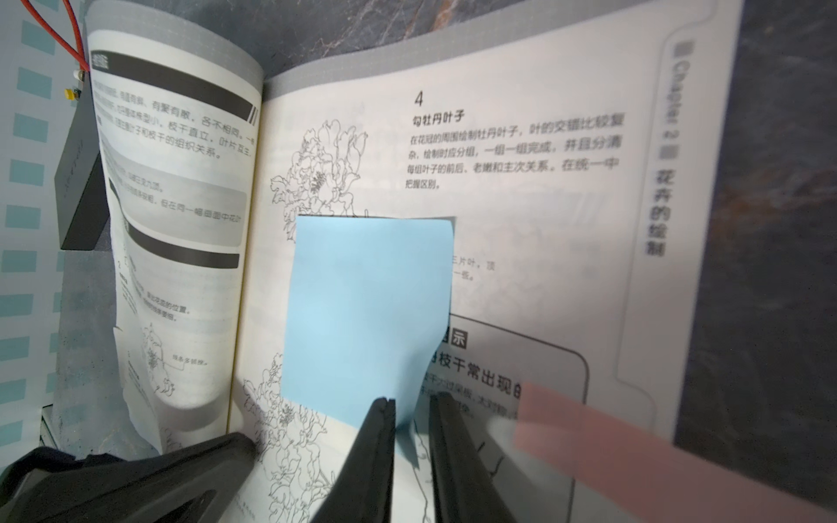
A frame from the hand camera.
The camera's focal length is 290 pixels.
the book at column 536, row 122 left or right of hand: Right.
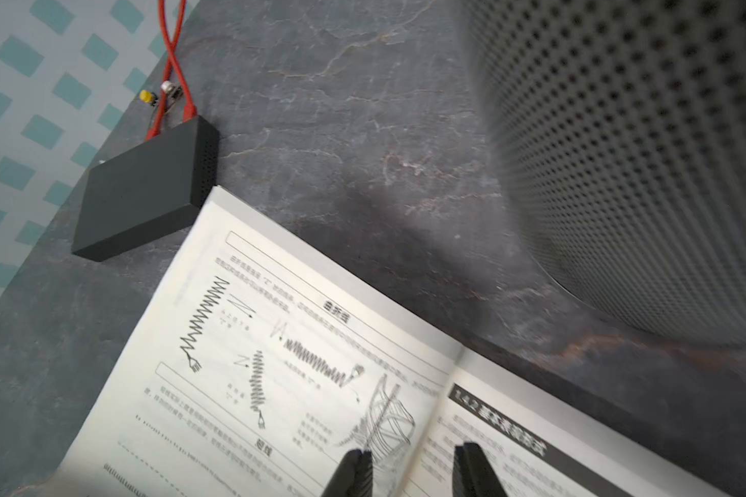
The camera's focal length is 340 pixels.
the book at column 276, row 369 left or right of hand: Left.
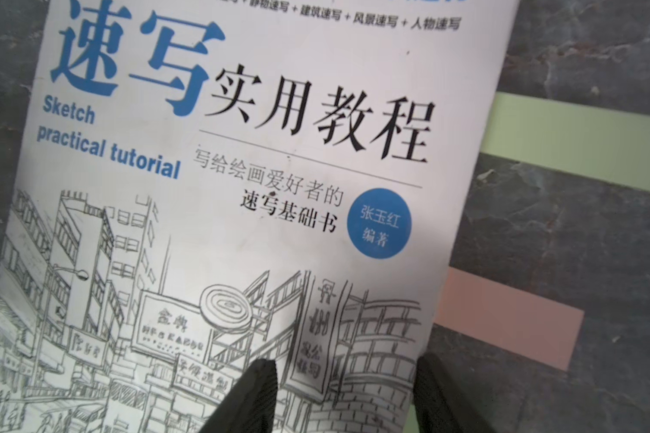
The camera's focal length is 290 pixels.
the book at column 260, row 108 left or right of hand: Left.
